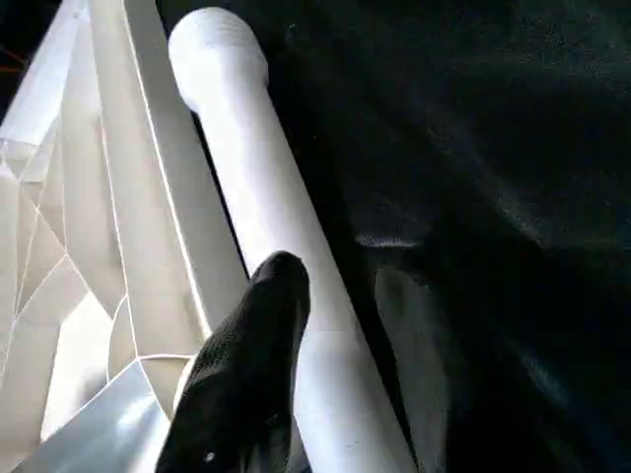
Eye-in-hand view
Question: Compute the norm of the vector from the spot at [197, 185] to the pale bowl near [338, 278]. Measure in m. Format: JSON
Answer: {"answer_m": null}

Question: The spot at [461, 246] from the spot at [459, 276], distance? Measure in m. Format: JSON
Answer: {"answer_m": 0.011}

